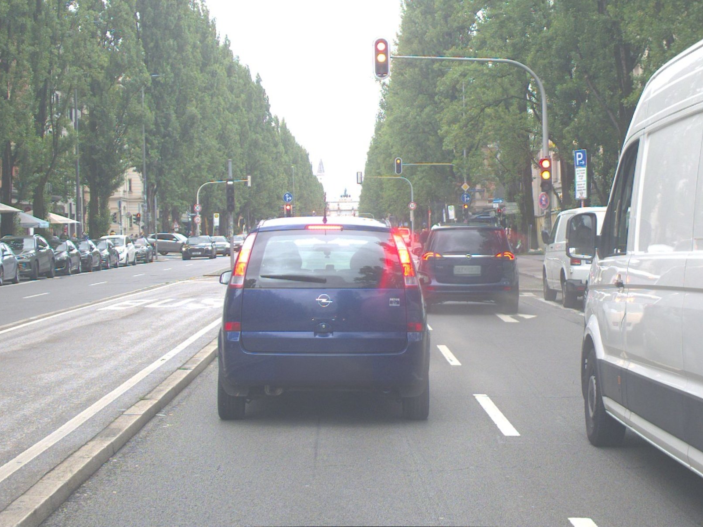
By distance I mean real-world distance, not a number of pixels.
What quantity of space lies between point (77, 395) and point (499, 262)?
577 inches

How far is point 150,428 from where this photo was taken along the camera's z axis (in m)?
11.2

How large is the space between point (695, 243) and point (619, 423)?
280cm

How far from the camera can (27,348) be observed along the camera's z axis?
17.6 meters

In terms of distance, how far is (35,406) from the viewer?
1176cm

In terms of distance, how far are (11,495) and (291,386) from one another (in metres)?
3.76

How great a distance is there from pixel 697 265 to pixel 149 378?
7.62 m

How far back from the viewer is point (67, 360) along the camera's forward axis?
52.3 feet

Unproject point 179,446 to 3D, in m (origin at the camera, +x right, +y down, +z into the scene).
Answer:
(-1.18, 1.26, 10.40)

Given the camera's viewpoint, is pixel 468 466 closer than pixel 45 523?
No

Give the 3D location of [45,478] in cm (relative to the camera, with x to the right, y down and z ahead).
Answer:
(-172, 120, 845)

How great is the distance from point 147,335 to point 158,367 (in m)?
4.54

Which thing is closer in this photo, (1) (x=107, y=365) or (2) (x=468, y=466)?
(2) (x=468, y=466)

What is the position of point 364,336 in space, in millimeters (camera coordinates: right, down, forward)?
(97, 549, 11388)

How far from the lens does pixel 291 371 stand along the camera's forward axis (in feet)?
37.2

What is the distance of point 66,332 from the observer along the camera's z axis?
67.5ft

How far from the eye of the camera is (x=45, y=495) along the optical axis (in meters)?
8.00

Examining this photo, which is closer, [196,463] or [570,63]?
[196,463]

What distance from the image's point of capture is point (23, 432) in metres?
10.4

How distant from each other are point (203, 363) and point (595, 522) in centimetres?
846

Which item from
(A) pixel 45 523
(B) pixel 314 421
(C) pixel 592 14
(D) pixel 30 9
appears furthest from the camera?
(D) pixel 30 9

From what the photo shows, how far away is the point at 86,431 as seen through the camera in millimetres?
10346

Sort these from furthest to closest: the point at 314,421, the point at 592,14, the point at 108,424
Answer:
1. the point at 592,14
2. the point at 314,421
3. the point at 108,424
